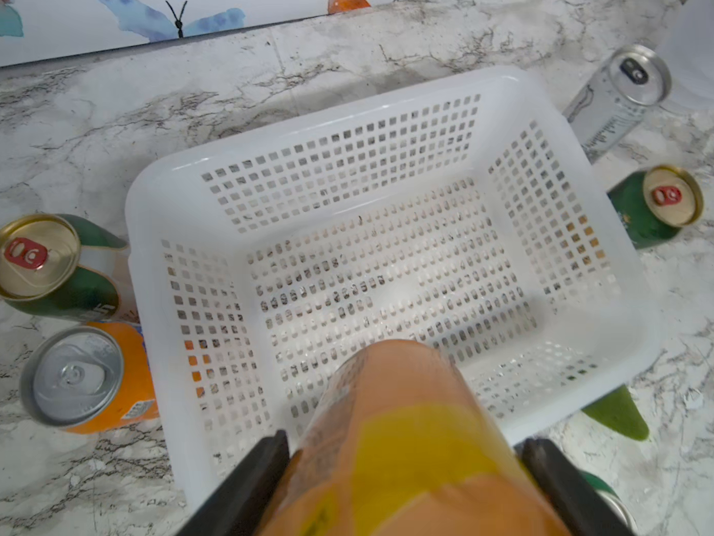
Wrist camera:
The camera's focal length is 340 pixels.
what depth is the point at (123,21) at
Report lengths in cm. Reply in plain English. Roughly 40.7 cm from the viewpoint.
What's the distance from my viewpoint to the point at (57,391) in cm? Reply in plain English. 22.6 cm from the camera.
Is the point at (532,66) at a shallower depth than the point at (286,150)? Yes or no? no
Which is nearer to the camera, would you say: the point at (299,399) or the point at (552,410)? Reply in plain English. Pretty sure it's the point at (552,410).
Is the point at (569,489) at less than 4.2 cm from the camera? Yes or no? no
need distance the point at (569,489) to the point at (552,410)
Report lengths in cm. Reply in plain English. About 18.9 cm, straight-line.
